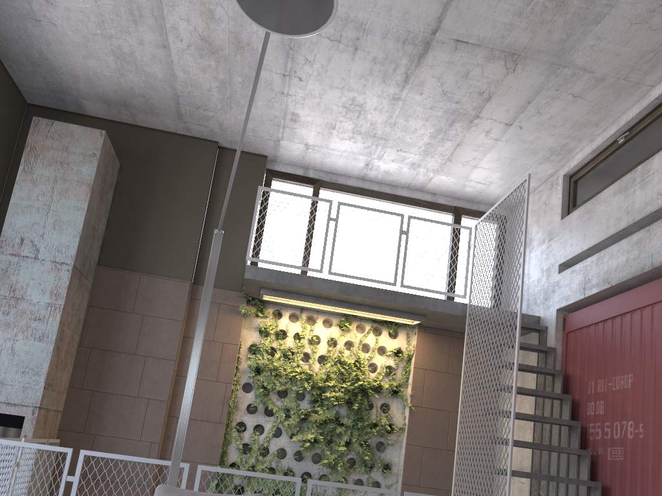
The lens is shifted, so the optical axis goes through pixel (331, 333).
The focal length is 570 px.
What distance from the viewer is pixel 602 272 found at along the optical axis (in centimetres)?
588

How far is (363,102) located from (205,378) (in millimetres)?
3778

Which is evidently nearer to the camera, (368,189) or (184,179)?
(184,179)

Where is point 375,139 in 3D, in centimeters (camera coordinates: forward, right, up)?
(705, 56, 242)

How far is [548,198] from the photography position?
7320 mm

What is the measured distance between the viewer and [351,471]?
23.6 ft

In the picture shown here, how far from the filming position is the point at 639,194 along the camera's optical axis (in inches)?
216

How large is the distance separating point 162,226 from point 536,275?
4.84 meters

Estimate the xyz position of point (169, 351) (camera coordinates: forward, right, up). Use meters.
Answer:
(6.96, -1.99, -0.22)

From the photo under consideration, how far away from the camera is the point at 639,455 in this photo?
5.07m

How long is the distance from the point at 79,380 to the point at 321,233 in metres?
3.64

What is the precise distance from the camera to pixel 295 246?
25.5 ft

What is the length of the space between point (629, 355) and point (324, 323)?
380 centimetres

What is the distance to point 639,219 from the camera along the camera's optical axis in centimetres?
543

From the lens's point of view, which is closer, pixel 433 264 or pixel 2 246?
pixel 2 246

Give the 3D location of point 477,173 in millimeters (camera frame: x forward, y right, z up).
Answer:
(7523, 1943, 2124)

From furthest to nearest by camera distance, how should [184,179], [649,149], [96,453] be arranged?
[184,179]
[649,149]
[96,453]

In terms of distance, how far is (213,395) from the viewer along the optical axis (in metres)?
7.06

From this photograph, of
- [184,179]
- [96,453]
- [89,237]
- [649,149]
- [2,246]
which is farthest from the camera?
[184,179]

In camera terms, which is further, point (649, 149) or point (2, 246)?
point (2, 246)

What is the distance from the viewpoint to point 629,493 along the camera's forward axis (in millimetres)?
5125

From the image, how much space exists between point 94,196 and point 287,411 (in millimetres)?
3521

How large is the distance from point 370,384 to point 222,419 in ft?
6.38
